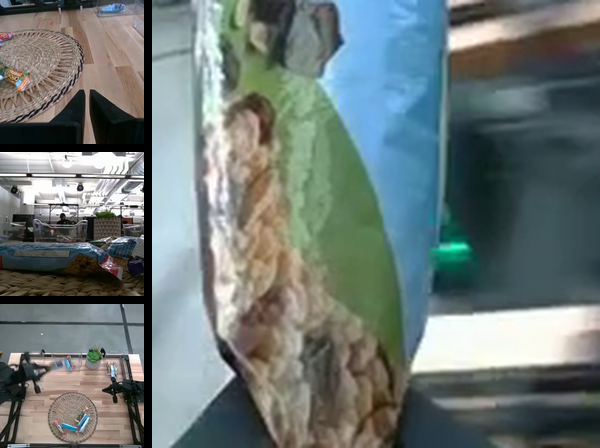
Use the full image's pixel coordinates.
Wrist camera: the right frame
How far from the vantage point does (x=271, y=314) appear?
0.298ft

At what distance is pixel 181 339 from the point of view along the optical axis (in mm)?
2994

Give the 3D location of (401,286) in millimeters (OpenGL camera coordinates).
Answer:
(2, -6, -93)

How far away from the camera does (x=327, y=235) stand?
0.091 metres

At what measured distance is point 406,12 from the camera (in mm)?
96

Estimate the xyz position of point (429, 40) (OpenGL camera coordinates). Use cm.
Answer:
(0.5, 1.9, -9.8)

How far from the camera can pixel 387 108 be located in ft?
0.310

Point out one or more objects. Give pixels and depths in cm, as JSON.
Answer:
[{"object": "blue-and-green granola bar", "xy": [317, 175], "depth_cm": 9.2}]

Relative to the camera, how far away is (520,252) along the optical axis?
244.7 centimetres

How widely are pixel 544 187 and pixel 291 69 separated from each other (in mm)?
2660

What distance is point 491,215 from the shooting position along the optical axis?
7.935 feet

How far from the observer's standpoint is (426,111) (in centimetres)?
9.8

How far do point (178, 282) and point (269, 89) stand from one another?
3.330 m

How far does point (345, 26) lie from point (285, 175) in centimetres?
1.6
